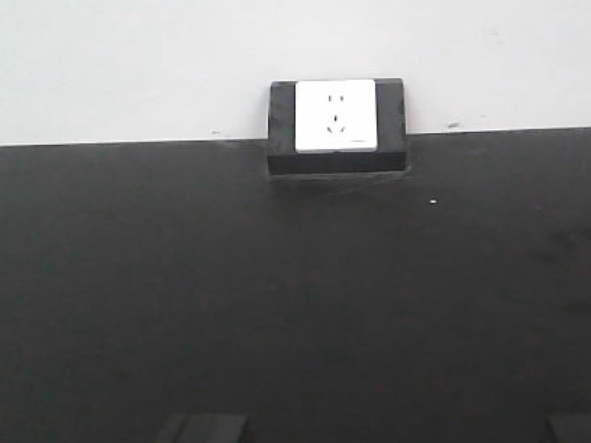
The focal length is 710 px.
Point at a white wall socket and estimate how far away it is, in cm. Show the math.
Pixel: (333, 110)
Endpoints: (295, 117), (375, 115)
Span in the image = sqrt((375 - 295)^2 + (117 - 115)^2) = 80 px
Physical span ≈ 8.4 cm
Distance = focal length * physical span / span in the image = 710 * 8.4 / 80 = 74.5 cm
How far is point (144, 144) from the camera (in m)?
0.820
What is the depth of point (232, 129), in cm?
81.7
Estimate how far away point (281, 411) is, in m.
0.492
